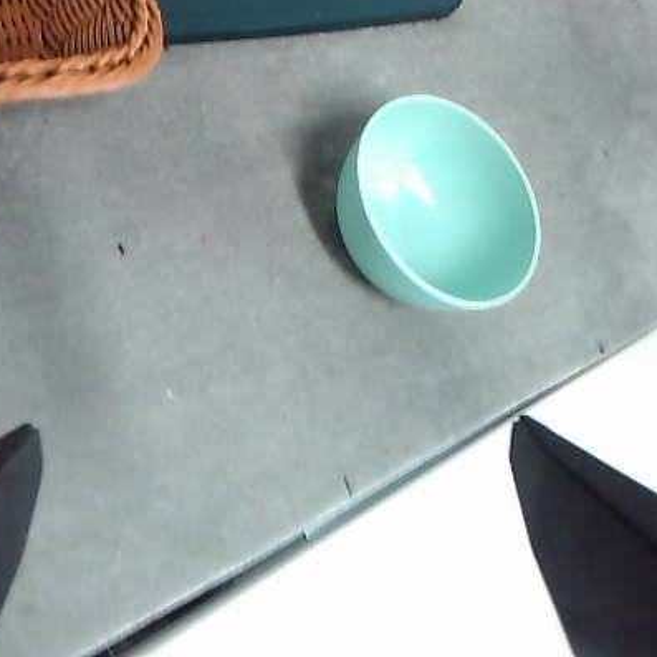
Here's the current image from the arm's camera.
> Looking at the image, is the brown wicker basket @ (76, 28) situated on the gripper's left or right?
Left
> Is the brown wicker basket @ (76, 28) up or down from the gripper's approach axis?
Up
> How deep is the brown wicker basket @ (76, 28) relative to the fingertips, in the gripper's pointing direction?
Roughly 0.262 meters
